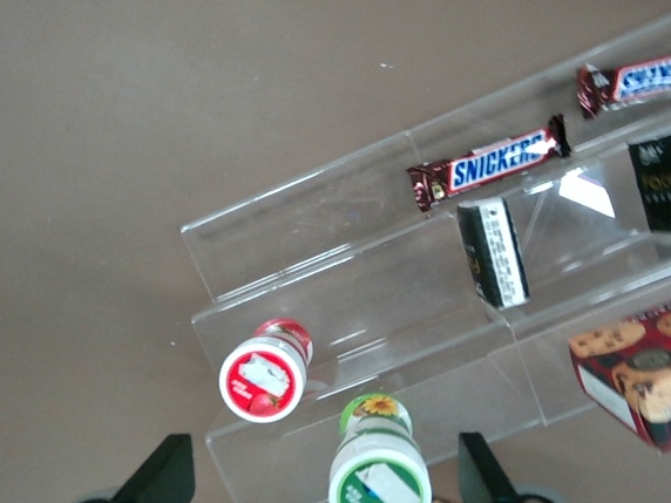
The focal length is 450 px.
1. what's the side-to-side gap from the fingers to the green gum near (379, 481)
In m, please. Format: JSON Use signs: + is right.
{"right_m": 0.021}
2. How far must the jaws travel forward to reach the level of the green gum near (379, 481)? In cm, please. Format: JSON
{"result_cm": 7.1}
